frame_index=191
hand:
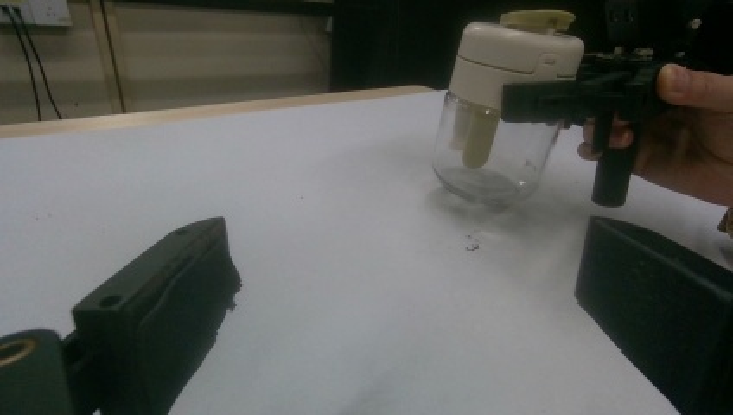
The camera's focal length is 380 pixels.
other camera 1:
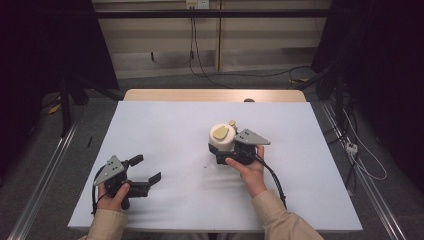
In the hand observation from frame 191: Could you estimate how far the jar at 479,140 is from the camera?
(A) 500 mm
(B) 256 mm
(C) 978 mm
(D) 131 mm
B
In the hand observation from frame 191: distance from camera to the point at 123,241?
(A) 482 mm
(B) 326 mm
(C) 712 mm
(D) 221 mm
D
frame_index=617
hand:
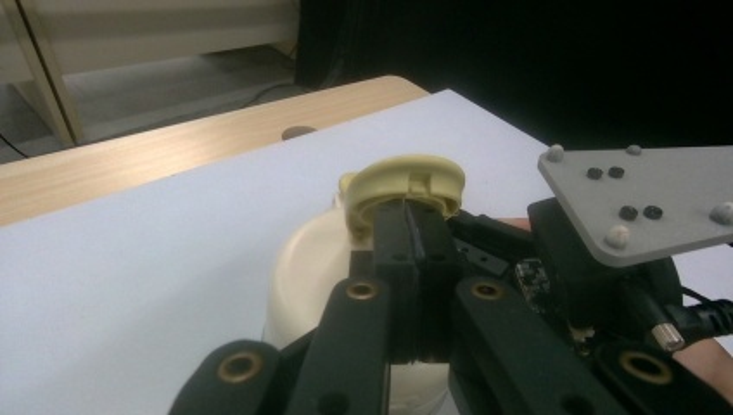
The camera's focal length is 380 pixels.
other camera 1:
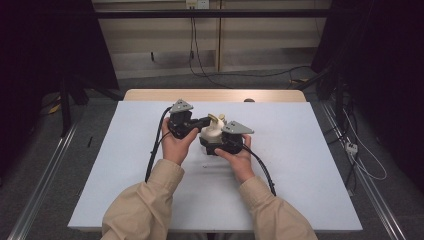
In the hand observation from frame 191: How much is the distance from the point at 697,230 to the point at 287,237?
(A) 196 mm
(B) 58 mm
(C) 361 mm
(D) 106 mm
C
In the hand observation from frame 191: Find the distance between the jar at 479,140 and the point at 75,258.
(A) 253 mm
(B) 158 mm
A
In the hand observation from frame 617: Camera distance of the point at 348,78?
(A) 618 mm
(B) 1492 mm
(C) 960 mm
B
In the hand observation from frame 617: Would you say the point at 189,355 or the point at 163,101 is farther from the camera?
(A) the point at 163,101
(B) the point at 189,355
A
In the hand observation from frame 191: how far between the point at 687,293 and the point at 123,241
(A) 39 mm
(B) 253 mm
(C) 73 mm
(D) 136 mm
B
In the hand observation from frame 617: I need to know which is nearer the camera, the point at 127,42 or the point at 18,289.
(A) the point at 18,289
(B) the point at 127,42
A
